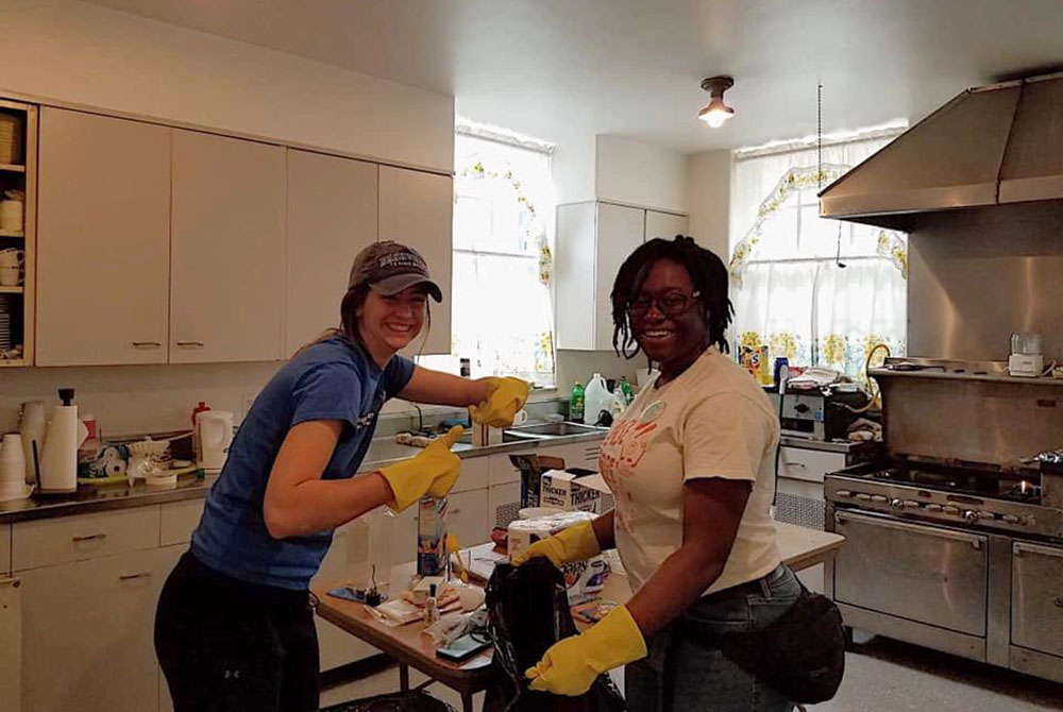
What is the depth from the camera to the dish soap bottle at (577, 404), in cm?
508.2
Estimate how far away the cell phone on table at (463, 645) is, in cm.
168.3
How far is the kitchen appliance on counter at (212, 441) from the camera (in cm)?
324.0
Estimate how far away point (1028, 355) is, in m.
3.701
